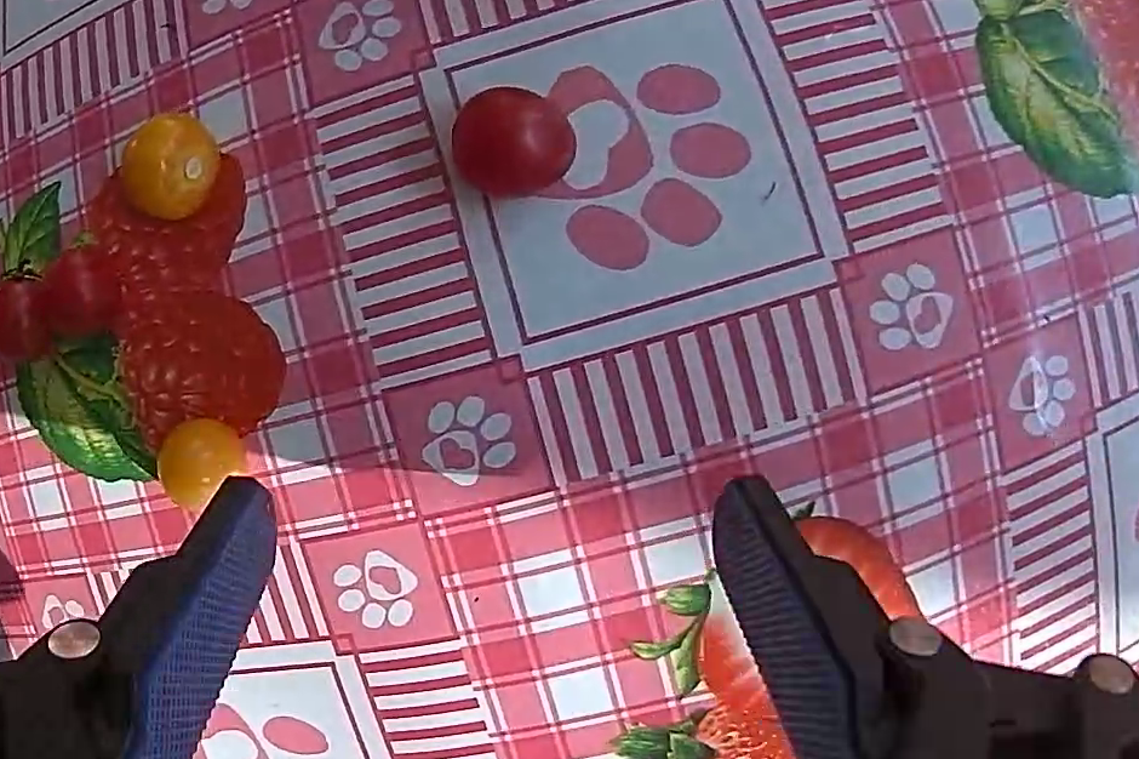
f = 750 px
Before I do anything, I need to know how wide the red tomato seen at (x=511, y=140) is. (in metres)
About 0.025 m
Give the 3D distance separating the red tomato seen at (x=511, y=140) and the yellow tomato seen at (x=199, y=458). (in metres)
About 0.094 m
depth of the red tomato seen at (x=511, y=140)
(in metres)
About 0.141 m
